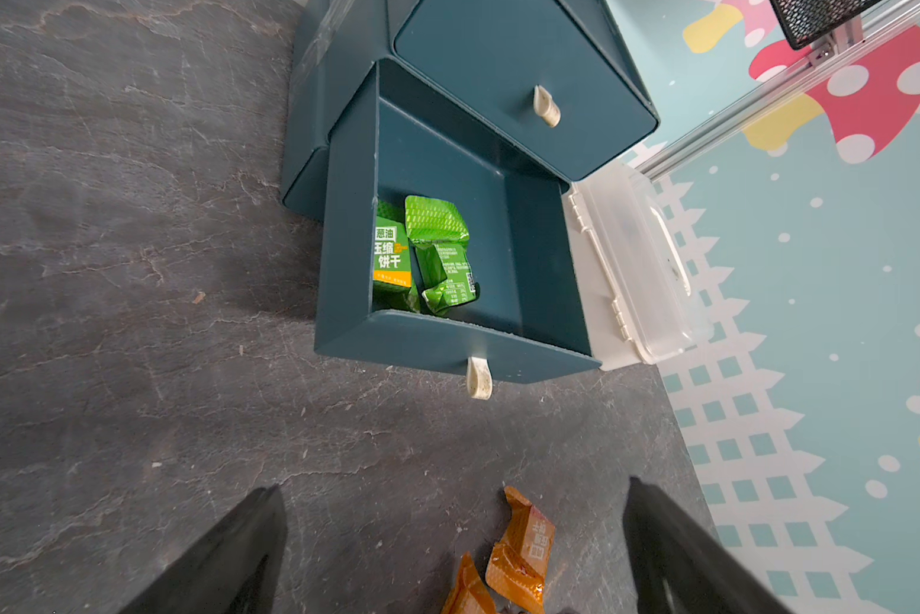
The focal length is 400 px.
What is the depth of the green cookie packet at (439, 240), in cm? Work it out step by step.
Actual span ~ 7.0 cm
Endpoints: (429, 198), (455, 305)
Span in the image = sqrt((455 - 429)**2 + (305 - 198)**2) = 110 px
Depth = focal length * actual span / span in the image = 400 * 7.0 / 110 = 25.5 cm
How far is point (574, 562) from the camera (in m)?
0.373
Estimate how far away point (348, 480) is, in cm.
26.3
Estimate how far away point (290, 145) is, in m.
0.308
